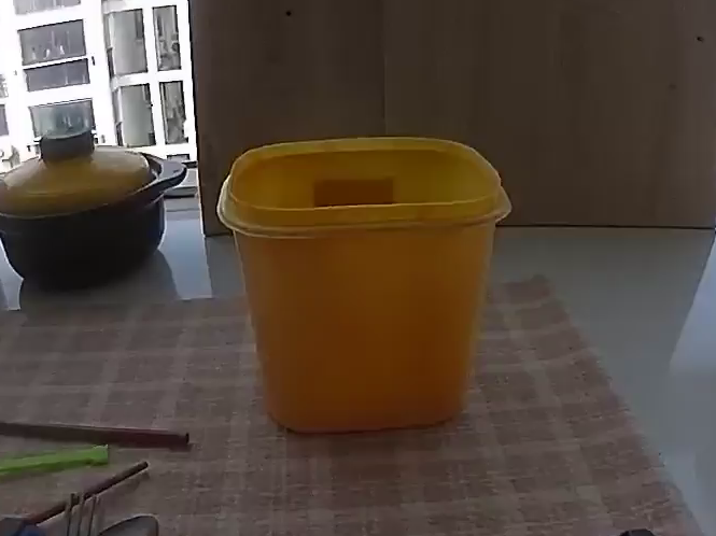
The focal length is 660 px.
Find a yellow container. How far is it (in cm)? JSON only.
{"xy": [365, 241], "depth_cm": 30.4}
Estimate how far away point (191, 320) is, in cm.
49.5
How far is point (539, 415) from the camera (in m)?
0.39
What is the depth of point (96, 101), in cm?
69.5
